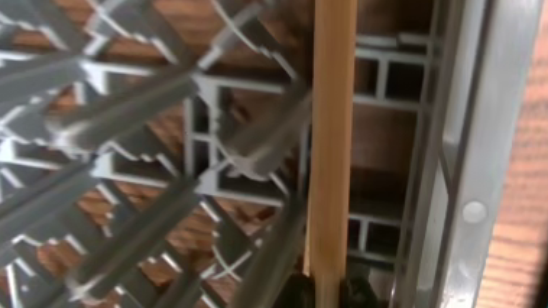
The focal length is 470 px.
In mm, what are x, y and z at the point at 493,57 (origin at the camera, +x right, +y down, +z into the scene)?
(43, -19, 87)

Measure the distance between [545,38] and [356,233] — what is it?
0.112 meters

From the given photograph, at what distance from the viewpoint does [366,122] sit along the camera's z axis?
0.632ft

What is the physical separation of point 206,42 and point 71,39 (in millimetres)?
59

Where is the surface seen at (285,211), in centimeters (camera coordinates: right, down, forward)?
(0.5, 2.4, 19.8)

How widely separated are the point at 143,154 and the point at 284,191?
0.065 meters

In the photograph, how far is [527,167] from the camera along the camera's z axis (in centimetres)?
19.0

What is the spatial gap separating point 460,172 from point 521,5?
0.119 ft

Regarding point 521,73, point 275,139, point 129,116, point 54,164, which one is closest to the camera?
point 521,73

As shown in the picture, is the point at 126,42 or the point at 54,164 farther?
the point at 54,164

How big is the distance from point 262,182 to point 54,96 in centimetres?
10.1

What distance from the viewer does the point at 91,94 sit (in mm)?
220

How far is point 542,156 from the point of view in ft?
0.613

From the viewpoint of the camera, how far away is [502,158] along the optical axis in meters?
0.094

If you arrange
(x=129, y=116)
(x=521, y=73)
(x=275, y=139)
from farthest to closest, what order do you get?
(x=129, y=116), (x=275, y=139), (x=521, y=73)

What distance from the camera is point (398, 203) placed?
200mm

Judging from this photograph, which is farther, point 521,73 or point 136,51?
point 136,51

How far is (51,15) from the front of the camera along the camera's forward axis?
20.7cm

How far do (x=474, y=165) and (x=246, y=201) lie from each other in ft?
0.434

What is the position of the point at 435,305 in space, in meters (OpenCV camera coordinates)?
(0.040, 0.037, 0.113)

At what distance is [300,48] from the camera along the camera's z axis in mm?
186

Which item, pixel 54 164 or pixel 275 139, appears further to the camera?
pixel 54 164

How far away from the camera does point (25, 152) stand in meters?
0.240
